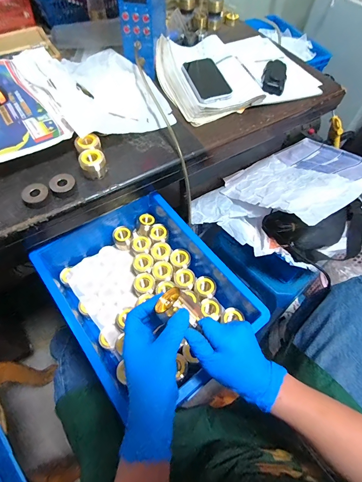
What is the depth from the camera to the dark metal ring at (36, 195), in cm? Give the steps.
Edge pixels: (20, 194), (49, 194)
Physical span across the view ≈ 4.6 cm
Span in the image = 49 - 20 = 29 px
Focal length ≈ 280 px
Depth = focal length · physical span / span in the image = 280 · 4.6 / 29 = 44.4 cm
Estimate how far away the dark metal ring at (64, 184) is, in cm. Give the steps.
Edge pixels: (48, 185), (76, 185)
Physical span across the view ≈ 4.6 cm
Span in the image = 76 - 48 = 28 px
Depth = focal length · physical span / span in the image = 280 · 4.6 / 28 = 46.0 cm
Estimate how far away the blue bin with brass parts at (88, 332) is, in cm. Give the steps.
Edge pixels: (106, 213), (204, 385)
Physical span across the view ≈ 36.5 cm
Span in the image = √((204 - 106)² + (385 - 213)²) = 198 px
Depth = focal length · physical span / span in the image = 280 · 36.5 / 198 = 51.6 cm
